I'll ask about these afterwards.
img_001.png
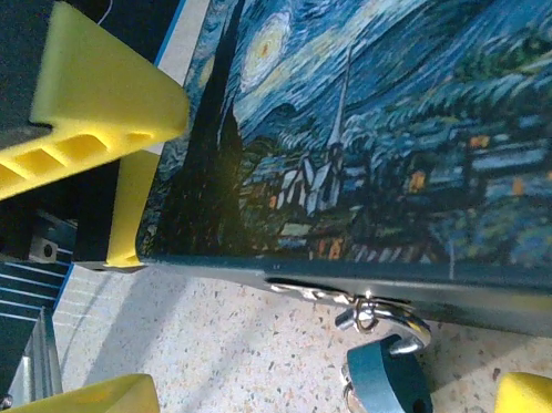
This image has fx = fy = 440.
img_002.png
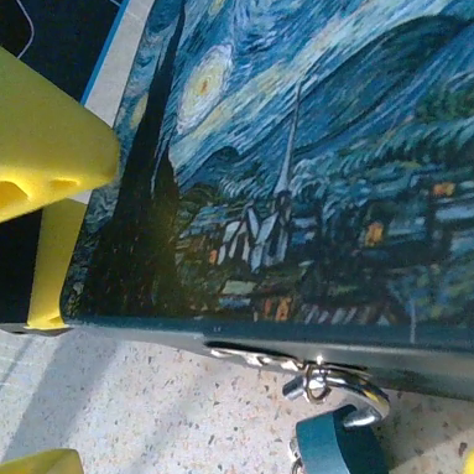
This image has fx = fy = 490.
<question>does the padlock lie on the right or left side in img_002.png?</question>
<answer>right</answer>
